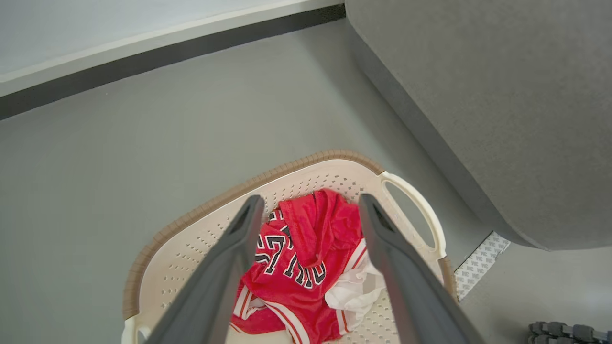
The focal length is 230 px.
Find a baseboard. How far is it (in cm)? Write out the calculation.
Position in the image: (122, 65)
Endpoints: (162, 30), (172, 63)
Size in the image = √((172 − 162)² + (63 − 30)²) = 34 px
True size ≈ 6.3 cm
Depth = focal length × true size / size in the image = 230 × 6.3 / 34 = 42.6 cm
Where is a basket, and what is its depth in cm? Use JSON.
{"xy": [341, 171], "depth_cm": 29.4}
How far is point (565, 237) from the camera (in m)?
0.291
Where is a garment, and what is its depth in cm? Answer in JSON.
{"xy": [311, 242], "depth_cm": 31.1}
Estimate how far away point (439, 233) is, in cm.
24.1
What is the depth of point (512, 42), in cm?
24.5
